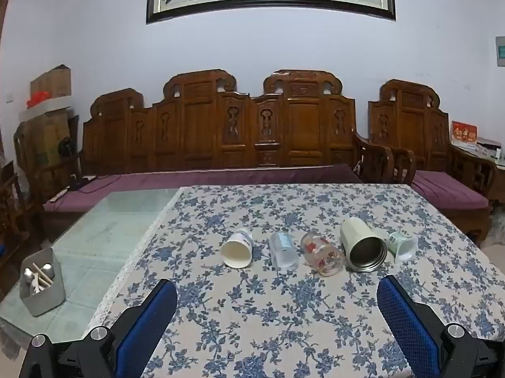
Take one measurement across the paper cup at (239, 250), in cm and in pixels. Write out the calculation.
Real size: about 7.3 cm
Endpoints: (227, 238), (251, 262)
Size in pixels = sqrt((251 - 227)^2 + (262 - 238)^2) = 34 px
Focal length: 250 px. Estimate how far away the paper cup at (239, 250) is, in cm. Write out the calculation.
Depth = focal length * real size / size in pixels = 250 * 7.3 / 34 = 53.7 cm
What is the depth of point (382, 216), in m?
0.767
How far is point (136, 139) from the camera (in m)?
1.566
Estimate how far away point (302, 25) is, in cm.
135.1
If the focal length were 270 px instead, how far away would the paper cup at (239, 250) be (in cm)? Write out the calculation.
Depth = focal length * real size / size in pixels = 270 * 7.3 / 34 = 58.0 cm
